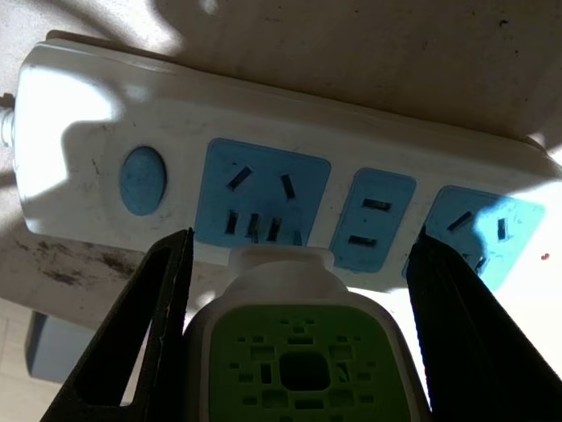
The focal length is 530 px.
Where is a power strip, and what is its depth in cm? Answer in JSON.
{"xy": [265, 166], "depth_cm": 14.7}
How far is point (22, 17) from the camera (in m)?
0.15
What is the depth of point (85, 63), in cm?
13.9
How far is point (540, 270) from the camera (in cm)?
16.7
